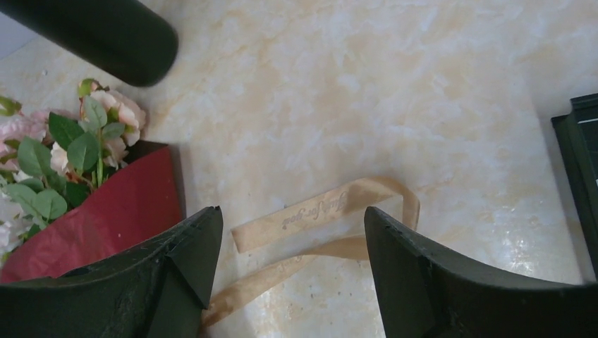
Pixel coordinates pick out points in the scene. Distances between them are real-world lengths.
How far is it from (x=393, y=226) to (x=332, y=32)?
0.255 metres

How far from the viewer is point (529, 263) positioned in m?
0.209

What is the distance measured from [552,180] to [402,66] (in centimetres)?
14.6

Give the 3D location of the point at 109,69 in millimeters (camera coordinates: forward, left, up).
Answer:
(370, 233, 125)

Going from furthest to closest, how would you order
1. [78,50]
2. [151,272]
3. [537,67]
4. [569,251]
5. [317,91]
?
1. [78,50]
2. [317,91]
3. [537,67]
4. [569,251]
5. [151,272]

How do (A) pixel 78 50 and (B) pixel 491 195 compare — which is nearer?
(B) pixel 491 195

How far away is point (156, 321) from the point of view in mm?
80

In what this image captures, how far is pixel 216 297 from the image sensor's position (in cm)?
29.7

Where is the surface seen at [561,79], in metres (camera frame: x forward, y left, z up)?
(0.221, -0.193, 0.067)

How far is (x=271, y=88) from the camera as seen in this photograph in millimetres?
328

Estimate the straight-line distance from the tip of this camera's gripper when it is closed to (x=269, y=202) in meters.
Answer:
0.156

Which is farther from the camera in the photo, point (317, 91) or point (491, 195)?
point (317, 91)

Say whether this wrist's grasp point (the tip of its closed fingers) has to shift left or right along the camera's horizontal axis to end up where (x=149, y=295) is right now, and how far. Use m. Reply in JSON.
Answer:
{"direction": "left", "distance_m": 0.034}

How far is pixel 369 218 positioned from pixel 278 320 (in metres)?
0.183

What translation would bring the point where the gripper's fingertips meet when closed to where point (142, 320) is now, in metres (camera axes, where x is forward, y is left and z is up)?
(-0.076, 0.034, -0.016)

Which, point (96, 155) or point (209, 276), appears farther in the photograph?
point (96, 155)

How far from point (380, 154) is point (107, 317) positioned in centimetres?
23.7

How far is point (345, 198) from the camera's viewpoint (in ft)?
0.888

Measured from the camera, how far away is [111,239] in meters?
0.264

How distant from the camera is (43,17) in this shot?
29.5 centimetres

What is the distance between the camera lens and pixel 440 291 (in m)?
0.071

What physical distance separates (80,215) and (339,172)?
24.3 centimetres

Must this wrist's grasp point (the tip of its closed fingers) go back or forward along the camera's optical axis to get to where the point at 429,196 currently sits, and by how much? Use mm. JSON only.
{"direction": "forward", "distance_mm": 95}

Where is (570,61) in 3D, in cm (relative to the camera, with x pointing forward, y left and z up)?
(22.1, -19.9, 8.0)

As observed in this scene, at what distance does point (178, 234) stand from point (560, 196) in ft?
0.807

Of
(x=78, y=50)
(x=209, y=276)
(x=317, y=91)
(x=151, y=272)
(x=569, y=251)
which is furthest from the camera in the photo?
(x=78, y=50)

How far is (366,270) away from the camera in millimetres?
253
